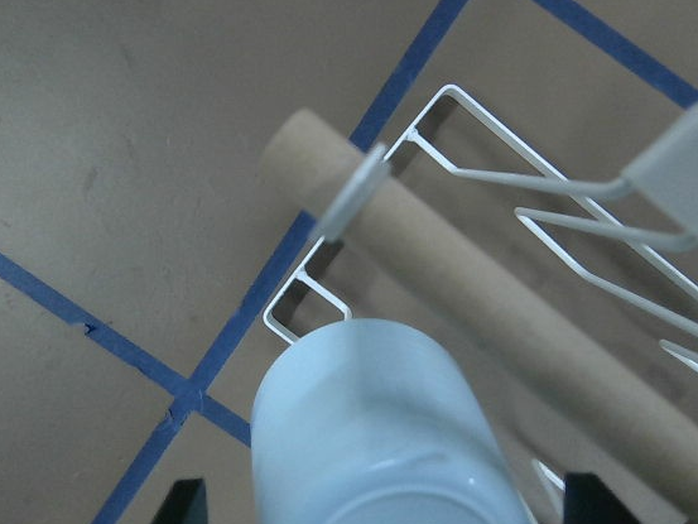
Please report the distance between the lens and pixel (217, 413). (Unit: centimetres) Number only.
27.8
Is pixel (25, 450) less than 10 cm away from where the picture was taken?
No.
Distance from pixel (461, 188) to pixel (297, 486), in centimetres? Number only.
17.5
